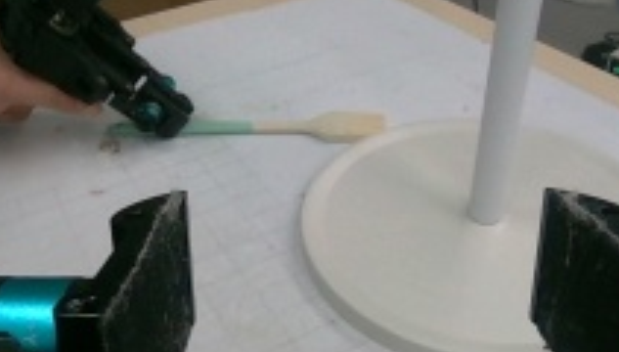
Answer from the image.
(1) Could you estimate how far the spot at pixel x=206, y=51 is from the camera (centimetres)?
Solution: 58.7 centimetres.
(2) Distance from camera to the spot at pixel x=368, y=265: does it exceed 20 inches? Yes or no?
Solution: No.
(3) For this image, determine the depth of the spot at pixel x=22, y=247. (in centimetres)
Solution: 37.3 centimetres.
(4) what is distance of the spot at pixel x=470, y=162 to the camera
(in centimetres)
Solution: 40.4 centimetres.
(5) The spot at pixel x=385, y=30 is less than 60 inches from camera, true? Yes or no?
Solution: Yes.
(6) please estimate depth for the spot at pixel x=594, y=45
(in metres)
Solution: 2.036 metres.
